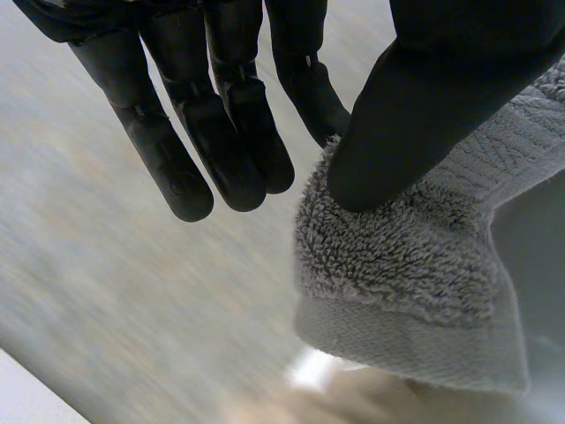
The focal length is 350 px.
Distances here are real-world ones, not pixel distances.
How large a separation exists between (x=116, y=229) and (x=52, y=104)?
207 mm

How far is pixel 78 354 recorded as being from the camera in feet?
1.634

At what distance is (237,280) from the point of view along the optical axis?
1.745 feet

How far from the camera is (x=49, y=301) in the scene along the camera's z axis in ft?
1.628

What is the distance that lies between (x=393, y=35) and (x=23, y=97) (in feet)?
1.931

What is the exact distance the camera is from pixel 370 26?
22.79 inches

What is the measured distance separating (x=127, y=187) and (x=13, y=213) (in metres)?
0.162

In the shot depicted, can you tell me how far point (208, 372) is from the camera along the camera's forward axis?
520mm

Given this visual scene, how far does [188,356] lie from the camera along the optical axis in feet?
1.698

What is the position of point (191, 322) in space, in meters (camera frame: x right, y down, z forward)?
(-0.139, 0.162, 0.520)

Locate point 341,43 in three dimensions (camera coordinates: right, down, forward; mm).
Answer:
(96, -284, 571)

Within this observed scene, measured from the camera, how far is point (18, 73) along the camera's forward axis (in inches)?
19.88

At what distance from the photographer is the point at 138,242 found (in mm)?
516

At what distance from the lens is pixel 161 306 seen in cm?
51.6

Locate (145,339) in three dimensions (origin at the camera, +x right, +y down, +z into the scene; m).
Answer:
(-0.205, 0.185, 0.511)

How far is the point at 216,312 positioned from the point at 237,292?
0.042 m

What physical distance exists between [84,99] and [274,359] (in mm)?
489

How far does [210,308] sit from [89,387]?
0.669ft
